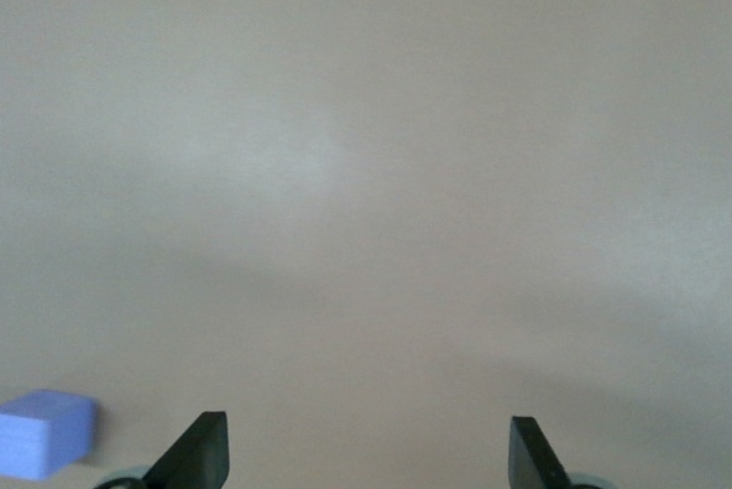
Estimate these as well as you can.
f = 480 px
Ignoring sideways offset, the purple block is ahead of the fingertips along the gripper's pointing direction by 26.4 centimeters.
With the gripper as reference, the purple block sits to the left.
